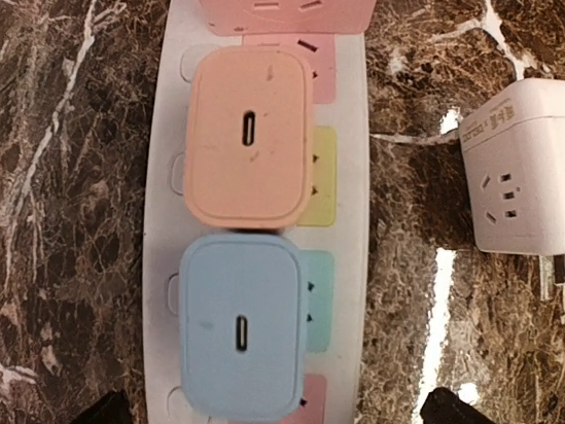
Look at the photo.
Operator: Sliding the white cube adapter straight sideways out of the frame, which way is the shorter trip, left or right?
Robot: right
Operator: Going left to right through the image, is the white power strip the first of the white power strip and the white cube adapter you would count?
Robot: yes
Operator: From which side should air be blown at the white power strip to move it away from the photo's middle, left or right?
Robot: right
